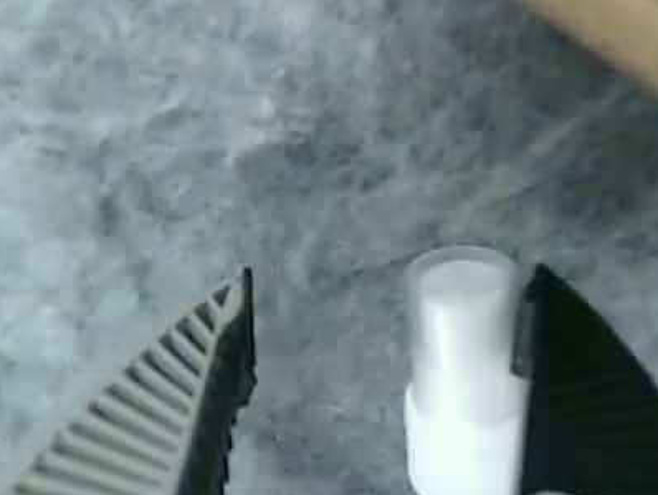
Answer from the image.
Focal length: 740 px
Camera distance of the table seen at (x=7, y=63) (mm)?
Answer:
117mm.
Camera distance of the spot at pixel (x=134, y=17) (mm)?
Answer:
112mm.
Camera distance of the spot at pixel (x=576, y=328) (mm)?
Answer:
112mm.
